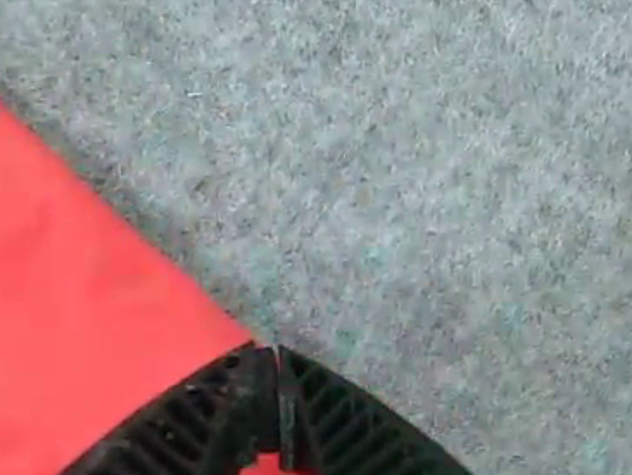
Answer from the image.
I want to know how far the point at (x=320, y=247) is from the camera. Tell me briefly. -> 18.9 cm from the camera.
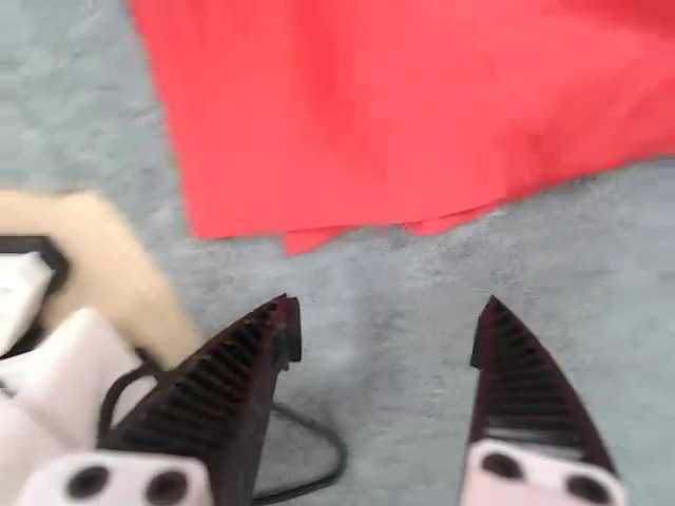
I want to know how far the point at (x=76, y=228) is from the camera. Tell me briefly. -> 16.0 cm from the camera.
